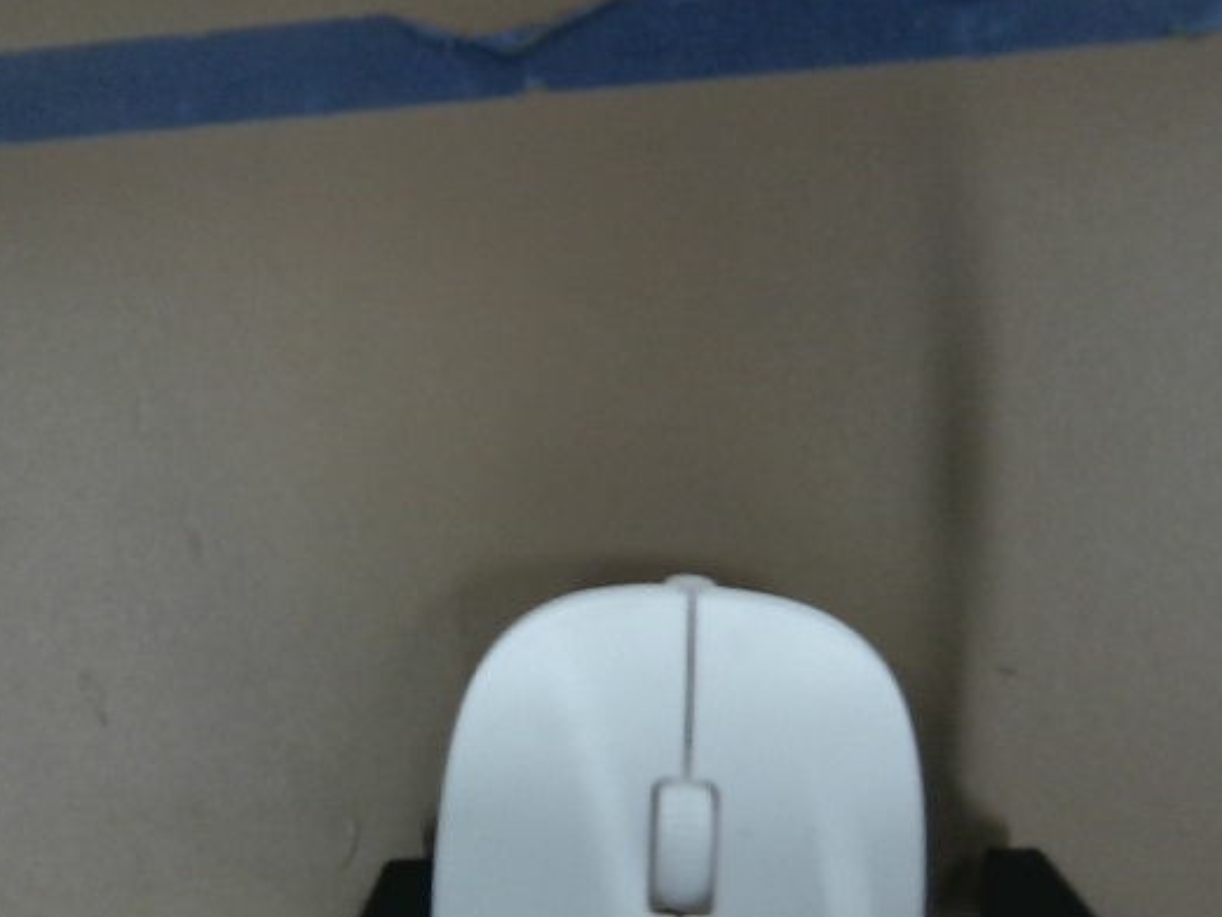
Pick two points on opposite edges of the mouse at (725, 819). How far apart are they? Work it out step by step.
Physical span: about 5.9 cm
Edge pixels: (439, 819), (922, 819)
Span in the image = 922 - 439 = 483 px
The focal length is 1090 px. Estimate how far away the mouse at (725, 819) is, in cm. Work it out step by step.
Depth = focal length * physical span / span in the image = 1090 * 5.9 / 483 = 13.3 cm
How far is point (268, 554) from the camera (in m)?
0.140
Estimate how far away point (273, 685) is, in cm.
14.4
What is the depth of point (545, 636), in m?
0.132
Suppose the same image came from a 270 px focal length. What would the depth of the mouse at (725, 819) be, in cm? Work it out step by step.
Depth = focal length * physical span / span in the image = 270 * 5.9 / 483 = 3.3 cm
